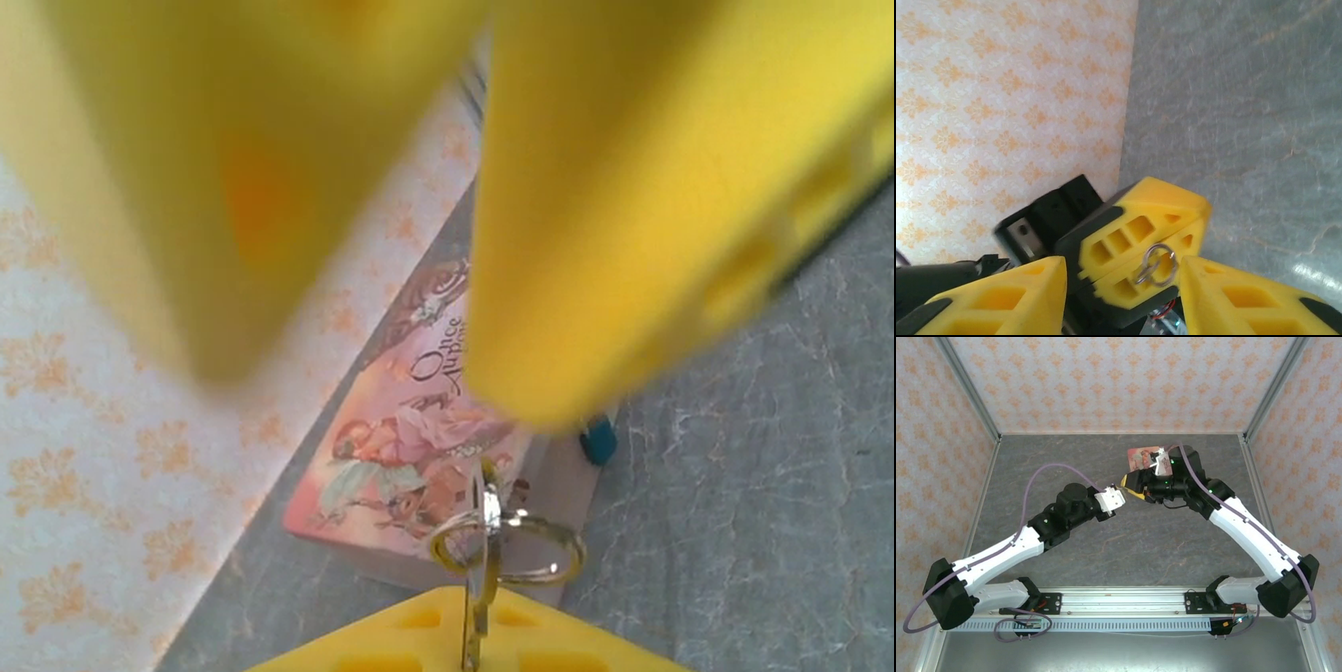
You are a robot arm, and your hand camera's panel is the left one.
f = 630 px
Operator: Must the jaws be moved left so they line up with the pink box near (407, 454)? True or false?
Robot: true
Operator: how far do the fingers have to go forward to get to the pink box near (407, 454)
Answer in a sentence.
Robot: Counting only the direction the gripper points, the pink box near (407, 454) is ahead of the jaw tips by 26.5 centimeters.
